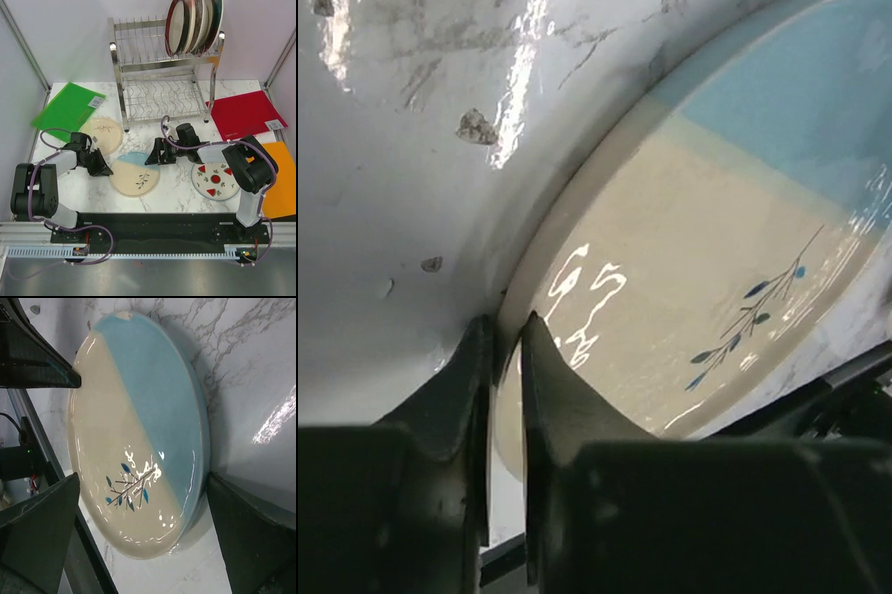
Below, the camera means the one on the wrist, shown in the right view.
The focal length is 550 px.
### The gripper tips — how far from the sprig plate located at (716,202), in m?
about 0.075 m

